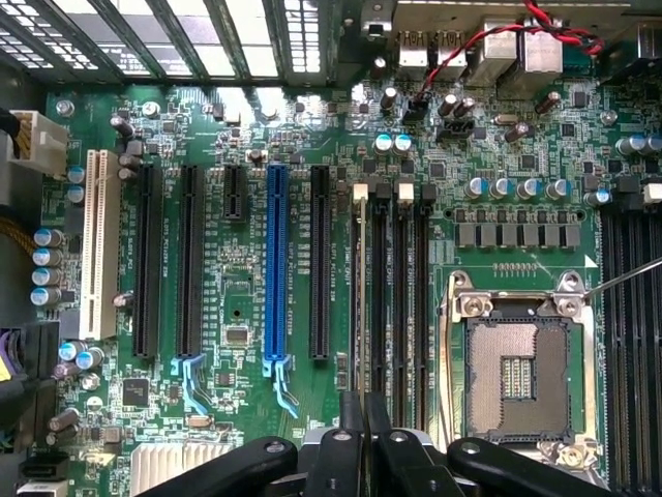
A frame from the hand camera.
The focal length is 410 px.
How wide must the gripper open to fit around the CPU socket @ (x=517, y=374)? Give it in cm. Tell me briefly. The CPU socket @ (x=517, y=374) measures 4.9 cm across.
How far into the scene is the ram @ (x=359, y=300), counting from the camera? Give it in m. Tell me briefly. The depth of the ram @ (x=359, y=300) is 0.197 m.
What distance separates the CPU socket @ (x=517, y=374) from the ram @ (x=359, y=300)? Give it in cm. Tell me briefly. As the crow flies, the CPU socket @ (x=517, y=374) to the ram @ (x=359, y=300) is 8.5 cm.
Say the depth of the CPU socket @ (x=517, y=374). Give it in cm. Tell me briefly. The distance between the lens and the CPU socket @ (x=517, y=374) is 19.6 cm.
